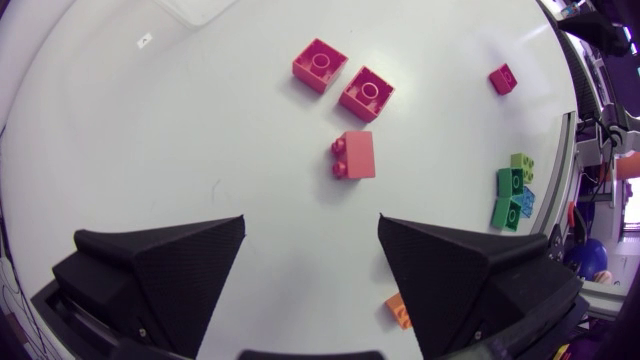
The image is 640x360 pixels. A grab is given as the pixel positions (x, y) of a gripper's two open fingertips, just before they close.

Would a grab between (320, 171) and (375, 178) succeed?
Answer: Yes

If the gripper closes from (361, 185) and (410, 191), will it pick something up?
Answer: No

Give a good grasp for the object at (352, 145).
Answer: [[318, 159], [376, 157]]

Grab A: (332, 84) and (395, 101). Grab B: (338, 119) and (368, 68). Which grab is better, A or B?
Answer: B

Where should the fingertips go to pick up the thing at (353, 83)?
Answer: [[356, 61], [393, 122]]

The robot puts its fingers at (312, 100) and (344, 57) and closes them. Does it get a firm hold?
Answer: Yes

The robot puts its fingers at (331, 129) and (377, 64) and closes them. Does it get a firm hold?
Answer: No

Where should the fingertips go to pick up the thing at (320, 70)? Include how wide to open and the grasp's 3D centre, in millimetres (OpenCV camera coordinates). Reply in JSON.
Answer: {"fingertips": [[295, 107], [342, 43]], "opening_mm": 76, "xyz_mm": [8, -76, 177]}

